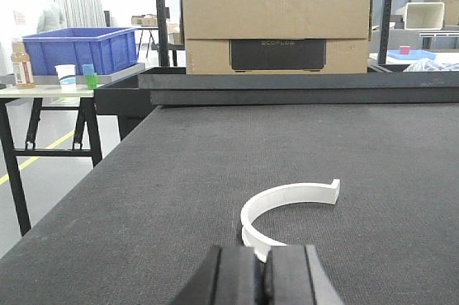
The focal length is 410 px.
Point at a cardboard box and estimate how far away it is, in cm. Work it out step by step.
Pixel: (248, 28)
Endpoints: (183, 29), (368, 28)
Apparent span = √((368 - 183)² + (29 - 28)²) = 185 px
Physical span ≈ 46.3 cm
Depth = focal length · physical span / apparent span = 410 · 46.3 / 185 = 102.6 cm
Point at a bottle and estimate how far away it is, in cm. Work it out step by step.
Pixel: (22, 72)
Endpoints: (16, 39), (26, 88)
Apparent span = √((26 - 16)² + (88 - 39)²) = 50 px
Physical span ≈ 18.5 cm
Depth = focal length · physical span / apparent span = 410 · 18.5 / 50 = 151.7 cm
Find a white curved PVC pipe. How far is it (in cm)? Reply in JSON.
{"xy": [295, 193], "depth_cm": 51.4}
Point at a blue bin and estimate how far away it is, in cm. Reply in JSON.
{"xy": [105, 47], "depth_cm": 165.4}
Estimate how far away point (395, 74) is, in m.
1.030
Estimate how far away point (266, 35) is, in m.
1.023
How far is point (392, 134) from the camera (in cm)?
79.7
